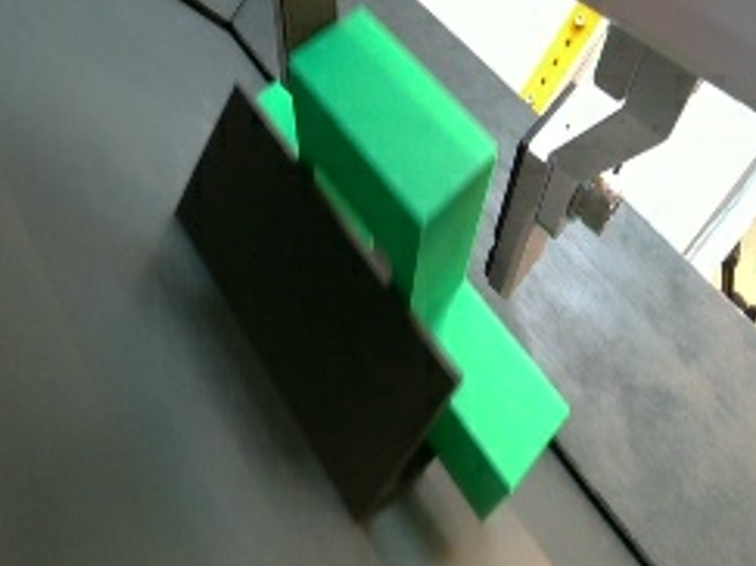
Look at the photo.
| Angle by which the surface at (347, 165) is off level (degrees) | 50 |
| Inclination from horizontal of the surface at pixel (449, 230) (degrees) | 89 |
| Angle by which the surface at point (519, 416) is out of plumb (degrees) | 51 |
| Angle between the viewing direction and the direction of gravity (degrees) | 73 |
